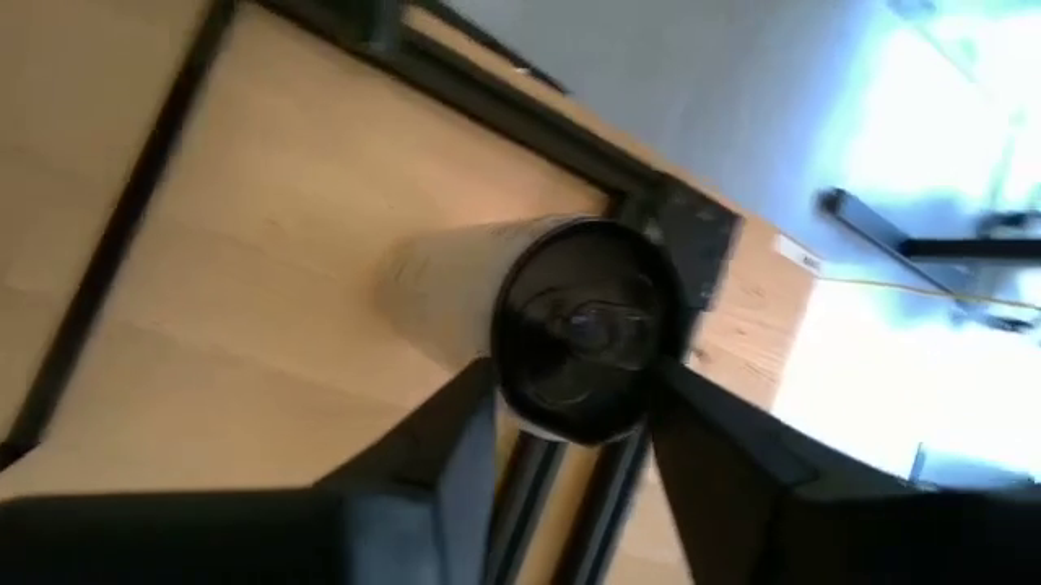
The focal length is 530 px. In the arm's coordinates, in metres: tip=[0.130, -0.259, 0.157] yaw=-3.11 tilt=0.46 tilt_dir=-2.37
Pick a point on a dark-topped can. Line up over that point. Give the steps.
Dark-topped can: at (568, 325)
Spot straight below the gripper: (546, 370)
Gap right in the picture ≈ 0.004 m
Gap up in the picture ≈ 0.010 m
Picture right, in the arm's axes = (cos(yaw), sin(yaw)) = (cos(-3.11), sin(-3.11)) = (-1.000, -0.032)
Picture up, in the arm's axes = (-sin(yaw), cos(yaw)) = (0.032, -1.000)
Move = gap right * picture right + gap up * picture up = 0.004 * (-1.000, -0.032) + 0.010 * (0.032, -1.000) = (-0.004, -0.010) m
New position = tip + move = (0.130, -0.259) + (-0.004, -0.010) = (0.126, -0.269) m
Length of the move = sqrt((-0.004)^2 + (-0.010)^2) = 0.011 m
Lined up before moving (within 0.02 m)? 0.011 < 0.02, so yes
